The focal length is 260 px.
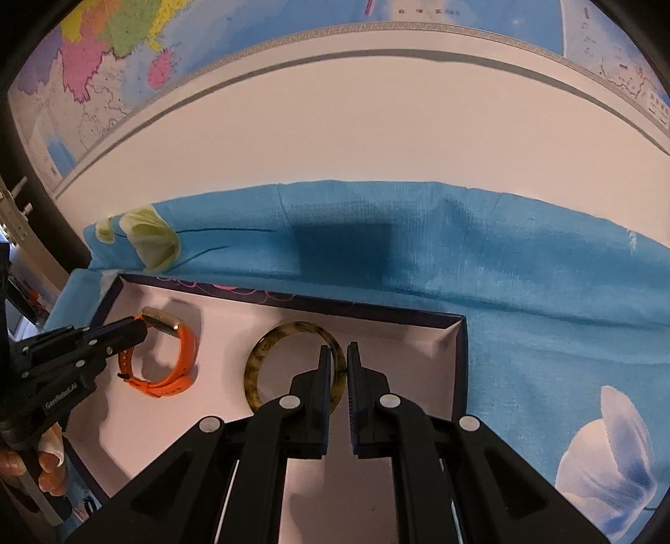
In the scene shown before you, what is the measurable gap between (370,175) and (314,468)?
0.611ft

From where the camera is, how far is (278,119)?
14.5cm

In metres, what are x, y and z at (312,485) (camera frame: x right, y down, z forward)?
(-0.012, 0.101, 0.103)

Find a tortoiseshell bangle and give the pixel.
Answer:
[267, 347]

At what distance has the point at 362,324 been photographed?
0.457ft

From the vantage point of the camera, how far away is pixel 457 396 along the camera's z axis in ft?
0.329

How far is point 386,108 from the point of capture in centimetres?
12.6

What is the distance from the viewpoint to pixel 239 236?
0.208m

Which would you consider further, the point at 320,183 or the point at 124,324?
the point at 320,183

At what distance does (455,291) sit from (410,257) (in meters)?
0.046

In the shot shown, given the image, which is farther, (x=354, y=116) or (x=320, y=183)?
(x=320, y=183)

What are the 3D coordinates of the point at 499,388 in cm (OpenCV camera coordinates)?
(9.1, 5.6, 11.5)

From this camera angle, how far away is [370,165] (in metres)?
0.162

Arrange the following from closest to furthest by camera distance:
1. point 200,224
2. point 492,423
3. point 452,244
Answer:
point 492,423
point 452,244
point 200,224

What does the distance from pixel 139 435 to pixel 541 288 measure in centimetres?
32.6

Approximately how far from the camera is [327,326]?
148 millimetres

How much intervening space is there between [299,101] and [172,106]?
0.371 feet

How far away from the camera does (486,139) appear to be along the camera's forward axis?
0.122 metres
